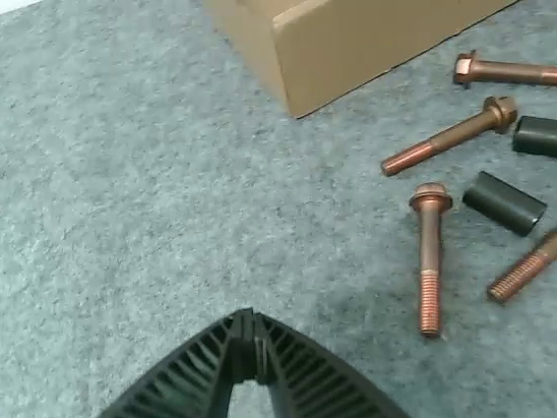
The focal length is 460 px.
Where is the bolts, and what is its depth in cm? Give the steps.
Location: (428, 255)
Endpoints: (431, 183), (431, 337)
Size in the image = 337 − 183 = 154 px
Real size ≈ 7.5 cm
Depth = focal length × real size / size in the image = 460 × 7.5 / 154 = 22.4 cm
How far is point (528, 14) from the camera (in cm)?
29.1
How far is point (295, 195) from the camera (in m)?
0.258
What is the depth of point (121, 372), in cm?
22.7
